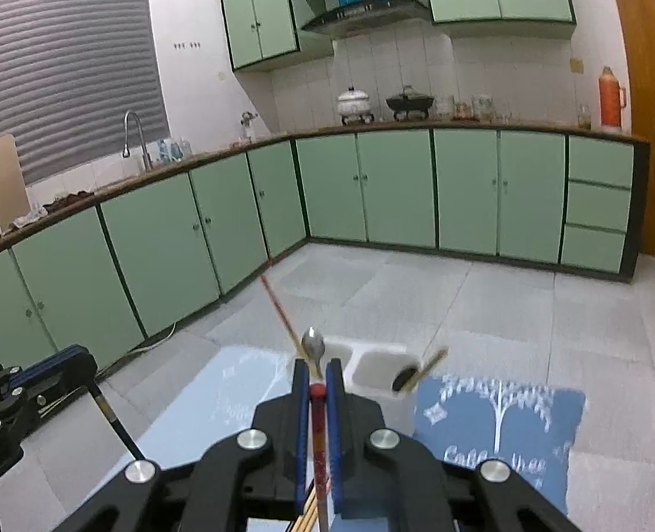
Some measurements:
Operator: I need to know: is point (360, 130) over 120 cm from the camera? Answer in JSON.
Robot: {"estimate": true}
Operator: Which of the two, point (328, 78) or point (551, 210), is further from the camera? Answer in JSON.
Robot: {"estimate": "point (328, 78)"}
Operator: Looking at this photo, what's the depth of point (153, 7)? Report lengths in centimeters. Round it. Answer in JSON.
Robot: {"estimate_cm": 172}
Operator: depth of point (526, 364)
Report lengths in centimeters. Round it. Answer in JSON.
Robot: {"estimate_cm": 116}
